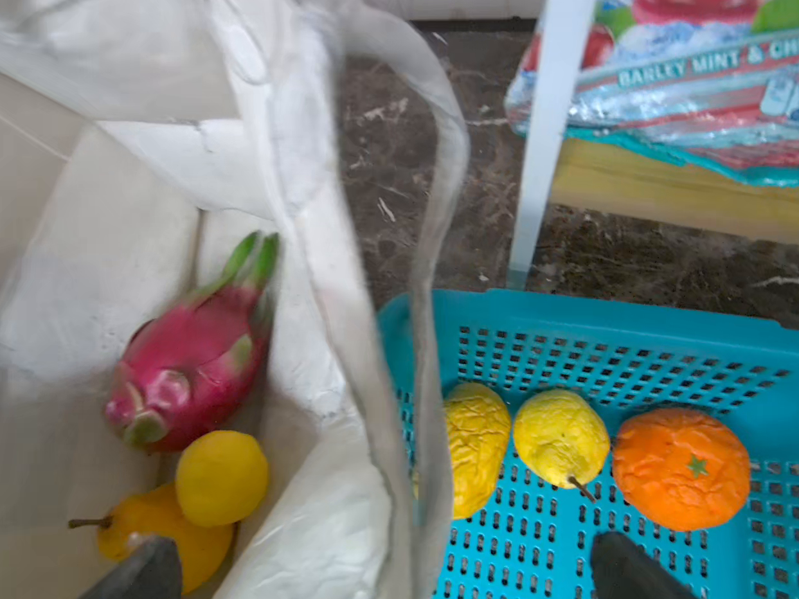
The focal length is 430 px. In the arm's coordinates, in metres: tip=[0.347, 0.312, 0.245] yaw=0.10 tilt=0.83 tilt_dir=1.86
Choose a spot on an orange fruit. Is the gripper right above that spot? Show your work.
Orange fruit: pixel (680, 457)
Where the gripper would land: (403, 539)
Error right in the picture ≈ 0.131 m
Error up in the picture ≈ 0.023 m
Picture right, in the arm's axes = (cos(yaw), sin(yaw)) = (cos(0.10), sin(0.10)) = (0.995, 0.100)
Picture up, in the arm's axes = (-sin(yaw), cos(yaw)) = (-0.100, 0.995)
Move = error right · picture right + error up · picture up = 0.131 · (0.995, 0.100) + 0.023 · (-0.100, 0.995) = (0.128, 0.036) m
Goal = tip + move = (0.347, 0.312) + (0.128, 0.036) = (0.475, 0.348) m
Length of the move = √(0.128² + 0.036²) = 0.133 m
Lined up (within 0.02 m)? 0.133 ≥ 0.02, so no
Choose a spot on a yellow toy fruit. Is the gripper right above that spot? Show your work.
Yellow toy fruit: pixel (479, 420)
Where the gripper would land: (403, 539)
Error right in the picture ≈ 0.024 m
Error up in the picture ≈ 0.046 m
Picture right, in the arm's axes = (cos(yaw), sin(yaw)) = (cos(0.10), sin(0.10)) = (0.995, 0.100)
Picture up, in the arm's axes = (-sin(yaw), cos(yaw)) = (-0.100, 0.995)
Move = error right · picture right + error up · picture up = 0.024 · (0.995, 0.100) + 0.046 · (-0.100, 0.995) = (0.019, 0.048) m
Goal = tip + move = (0.347, 0.312) + (0.019, 0.048) = (0.366, 0.360) m
Length of the move = √(0.019² + 0.048²) = 0.052 m
Lined up (within 0.02 m)? 0.052 ≥ 0.02, so no
